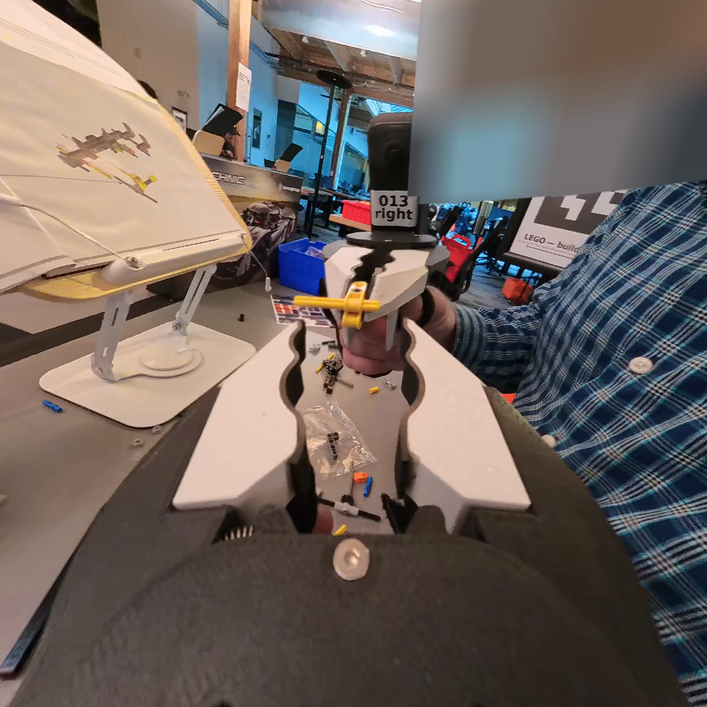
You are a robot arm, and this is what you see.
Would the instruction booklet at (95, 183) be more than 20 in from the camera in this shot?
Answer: no
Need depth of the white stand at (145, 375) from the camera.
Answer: 15.3 in
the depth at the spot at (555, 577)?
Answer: 2.0 in
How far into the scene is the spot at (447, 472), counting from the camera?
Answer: 2.6 in
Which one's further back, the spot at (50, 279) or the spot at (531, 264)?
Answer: the spot at (531, 264)
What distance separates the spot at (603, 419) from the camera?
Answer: 8.6 in
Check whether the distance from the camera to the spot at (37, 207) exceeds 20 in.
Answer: no
